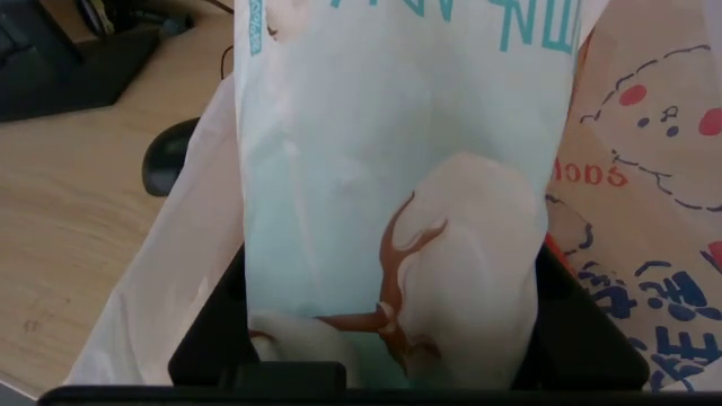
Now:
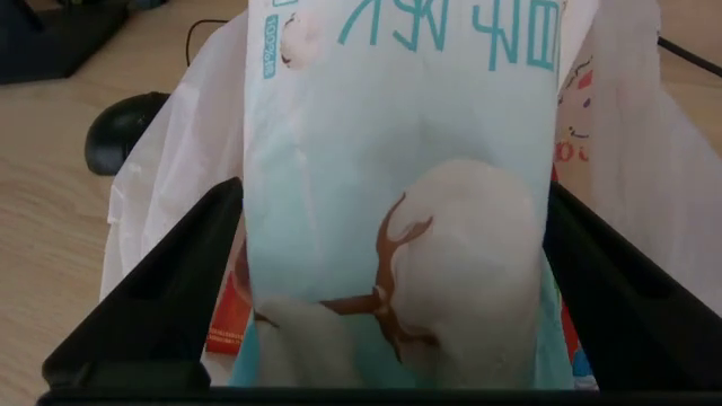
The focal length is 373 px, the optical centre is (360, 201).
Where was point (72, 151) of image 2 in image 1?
[127, 175]
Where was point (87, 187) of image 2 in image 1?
[147, 209]
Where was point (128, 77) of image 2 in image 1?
[167, 102]
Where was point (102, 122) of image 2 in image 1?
[155, 147]
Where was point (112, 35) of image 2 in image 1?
[146, 62]
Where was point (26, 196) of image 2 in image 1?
[93, 219]
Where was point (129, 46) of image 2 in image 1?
[163, 72]
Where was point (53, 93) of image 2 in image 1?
[101, 120]
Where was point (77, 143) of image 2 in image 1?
[130, 167]
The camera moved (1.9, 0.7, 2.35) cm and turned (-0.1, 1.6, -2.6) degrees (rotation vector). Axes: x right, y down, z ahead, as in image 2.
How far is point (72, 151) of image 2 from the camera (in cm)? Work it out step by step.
Match in image 1: (127, 175)
Lens distortion: small
Corrected for the turn = (127, 175) rotated by (0.1, -1.6, 2.6) degrees = (114, 163)
Parallax in x = 114 - 72 = 42 px
Pixels from centre = 114 - 360 = -246 px
Depth = (focal length * move right - pixels from centre * move ahead) / parallax = (373 * 1.9 - (-246) * 2.35) / 42 = (708.7 - (-578.1)) / 42 = 1286.8 / 42 = 30.6 cm
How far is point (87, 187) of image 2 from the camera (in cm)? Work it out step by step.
Match in image 1: (147, 209)
Lens distortion: small
Corrected for the turn = (147, 209) rotated by (0.1, -1.6, 2.6) degrees = (133, 198)
Parallax in x = 133 - 87 = 46 px
Pixels from centre = 133 - 360 = -227 px
Depth = (focal length * move right - pixels from centre * move ahead) / parallax = (373 * 1.9 - (-227) * 2.35) / 46 = (708.7 - (-533.45)) / 46 = 1242.15 / 46 = 27.0 cm
